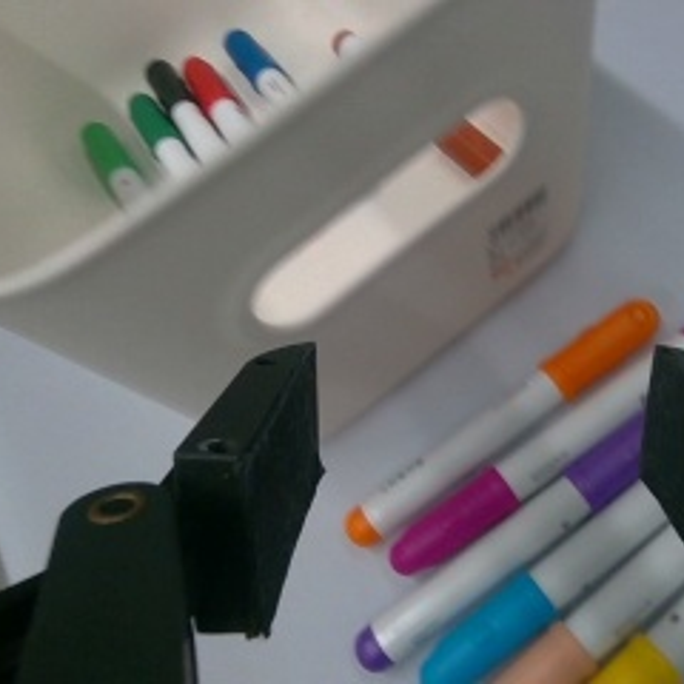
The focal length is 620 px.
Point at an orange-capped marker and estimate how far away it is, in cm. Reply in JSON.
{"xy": [619, 334], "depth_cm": 22.3}
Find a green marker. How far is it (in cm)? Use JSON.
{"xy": [112, 163], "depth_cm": 30.2}
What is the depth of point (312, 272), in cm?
27.0
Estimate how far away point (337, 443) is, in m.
0.243
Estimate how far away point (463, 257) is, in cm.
19.5
